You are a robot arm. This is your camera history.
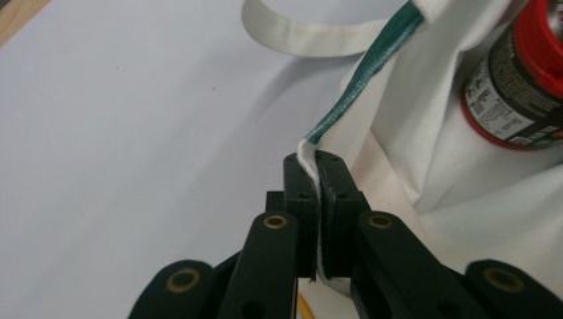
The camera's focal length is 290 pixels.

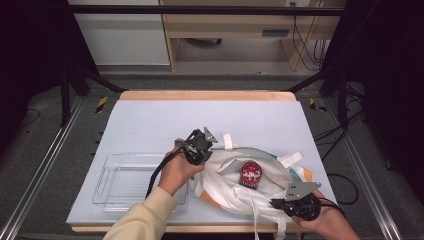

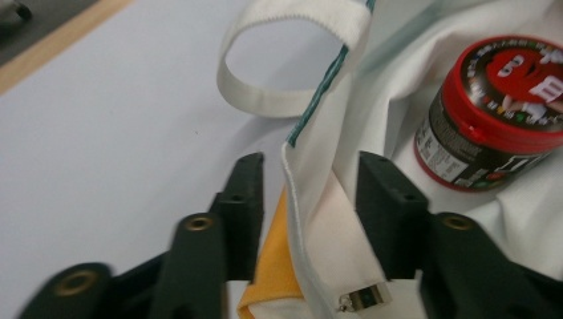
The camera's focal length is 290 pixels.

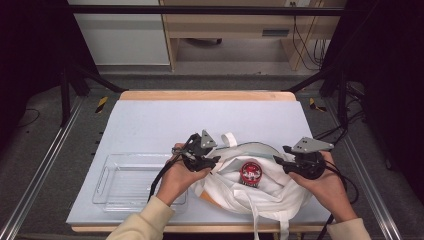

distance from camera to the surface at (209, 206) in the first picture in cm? 18.9
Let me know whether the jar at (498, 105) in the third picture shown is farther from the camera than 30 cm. no
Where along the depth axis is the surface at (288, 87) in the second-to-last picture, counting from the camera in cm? 24.8
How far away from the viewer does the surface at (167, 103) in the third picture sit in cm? 25.6
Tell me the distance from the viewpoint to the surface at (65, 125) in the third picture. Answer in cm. 25.8
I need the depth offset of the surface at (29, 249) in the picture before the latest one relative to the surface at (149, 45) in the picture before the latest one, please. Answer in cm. -8.6
